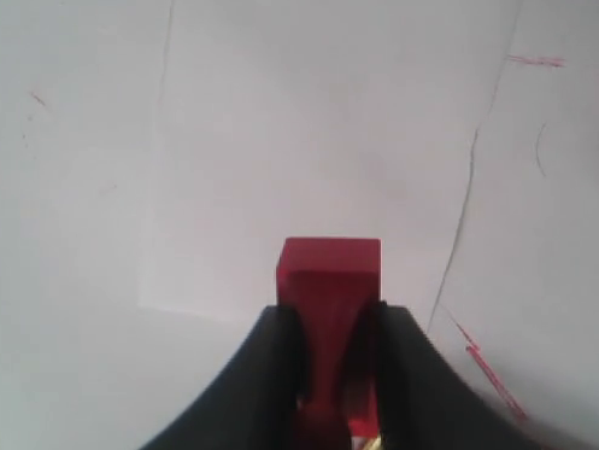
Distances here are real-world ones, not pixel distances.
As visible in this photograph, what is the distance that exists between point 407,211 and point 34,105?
0.129 m

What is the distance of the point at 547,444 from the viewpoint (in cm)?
23.1

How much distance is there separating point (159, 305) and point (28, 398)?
63 mm

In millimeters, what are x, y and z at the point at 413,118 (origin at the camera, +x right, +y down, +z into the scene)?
(38, -35, 194)

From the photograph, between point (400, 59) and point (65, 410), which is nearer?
point (400, 59)

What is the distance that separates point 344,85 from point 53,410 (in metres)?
0.162

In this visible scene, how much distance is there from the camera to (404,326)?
105 millimetres

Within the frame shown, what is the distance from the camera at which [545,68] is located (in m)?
0.189

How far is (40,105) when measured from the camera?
0.199 metres

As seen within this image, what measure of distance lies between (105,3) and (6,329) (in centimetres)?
12.2

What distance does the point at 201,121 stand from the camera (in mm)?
197

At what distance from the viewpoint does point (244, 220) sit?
20.7cm

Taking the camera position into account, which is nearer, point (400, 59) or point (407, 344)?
point (407, 344)

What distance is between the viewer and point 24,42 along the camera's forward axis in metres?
0.193

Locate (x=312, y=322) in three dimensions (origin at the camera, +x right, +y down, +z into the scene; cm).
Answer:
(0.2, 1.7, 10.7)

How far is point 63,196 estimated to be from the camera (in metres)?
0.208

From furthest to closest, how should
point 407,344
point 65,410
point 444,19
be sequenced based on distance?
1. point 65,410
2. point 444,19
3. point 407,344

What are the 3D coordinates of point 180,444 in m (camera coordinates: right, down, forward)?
(-0.014, 0.025, 0.072)

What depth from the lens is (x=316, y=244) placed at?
0.127 meters

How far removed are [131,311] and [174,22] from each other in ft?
0.338

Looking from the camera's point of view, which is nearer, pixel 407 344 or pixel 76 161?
pixel 407 344

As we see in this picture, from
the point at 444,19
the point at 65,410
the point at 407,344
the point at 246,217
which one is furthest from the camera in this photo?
the point at 65,410

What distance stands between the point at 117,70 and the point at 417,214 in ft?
0.363
